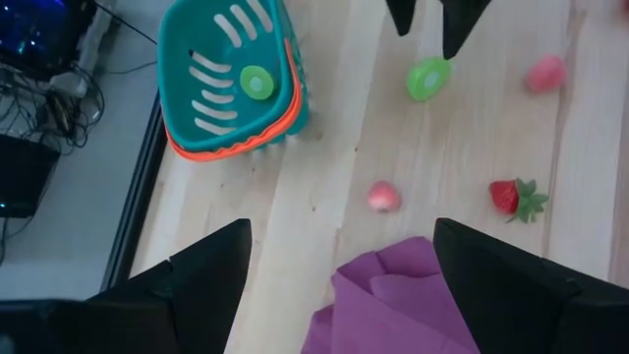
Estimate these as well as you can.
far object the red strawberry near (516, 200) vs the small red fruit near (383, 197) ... small red fruit
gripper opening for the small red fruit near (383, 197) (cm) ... 3
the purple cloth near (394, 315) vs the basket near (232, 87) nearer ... purple cloth
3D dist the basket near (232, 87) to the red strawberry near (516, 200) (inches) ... 15
